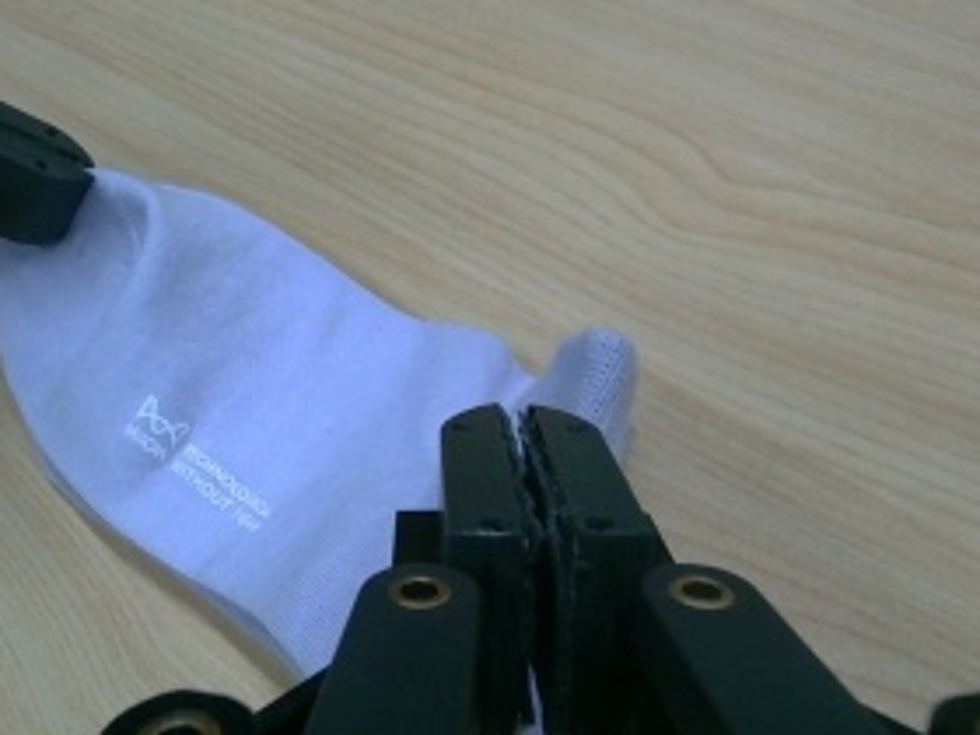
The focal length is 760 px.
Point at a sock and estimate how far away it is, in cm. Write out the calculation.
Position in the image: (239, 397)
Endpoints: (219, 602), (333, 267)
Apparent size = √((333 - 219)² + (602 - 267)²) = 354 px
Actual size ≈ 8.8 cm
Distance from the camera = focal length · actual size / apparent size = 760 · 8.8 / 354 = 18.9 cm
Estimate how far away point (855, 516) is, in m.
0.16
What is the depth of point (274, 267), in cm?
19.5
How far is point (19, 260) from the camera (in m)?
0.19
